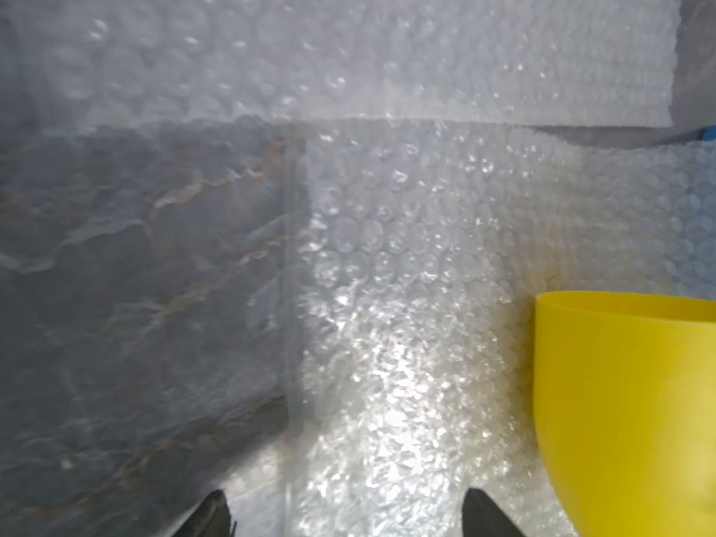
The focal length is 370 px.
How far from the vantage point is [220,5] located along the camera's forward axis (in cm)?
9.5

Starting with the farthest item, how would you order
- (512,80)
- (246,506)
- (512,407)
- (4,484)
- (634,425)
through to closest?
1. (512,407)
2. (512,80)
3. (634,425)
4. (246,506)
5. (4,484)

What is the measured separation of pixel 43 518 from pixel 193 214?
0.247 feet

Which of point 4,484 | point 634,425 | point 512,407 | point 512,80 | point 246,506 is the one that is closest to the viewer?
point 4,484

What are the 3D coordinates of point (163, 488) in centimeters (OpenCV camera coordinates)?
(-5.2, 5.5, 9.2)

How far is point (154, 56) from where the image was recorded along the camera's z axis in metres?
0.088

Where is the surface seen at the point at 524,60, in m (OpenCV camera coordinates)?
(0.068, -0.079, 0.158)

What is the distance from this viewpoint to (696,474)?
4.84 inches

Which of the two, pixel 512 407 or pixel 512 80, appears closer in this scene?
pixel 512 80

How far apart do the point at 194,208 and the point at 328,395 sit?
0.068 metres

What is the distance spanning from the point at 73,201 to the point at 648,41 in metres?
0.282

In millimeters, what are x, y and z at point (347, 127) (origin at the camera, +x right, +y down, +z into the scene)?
(-4, -40, 115)

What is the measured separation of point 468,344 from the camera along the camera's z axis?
0.153 meters

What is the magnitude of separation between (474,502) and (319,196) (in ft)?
0.285

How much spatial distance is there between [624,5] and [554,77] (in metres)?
0.075

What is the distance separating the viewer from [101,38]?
0.082 metres

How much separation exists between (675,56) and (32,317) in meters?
0.337

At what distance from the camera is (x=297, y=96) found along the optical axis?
0.106m

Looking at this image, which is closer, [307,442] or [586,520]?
[307,442]

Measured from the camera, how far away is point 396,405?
0.134 m

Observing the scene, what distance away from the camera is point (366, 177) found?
4.73 inches

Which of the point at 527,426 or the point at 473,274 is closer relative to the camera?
the point at 473,274

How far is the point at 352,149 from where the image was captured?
0.117 metres
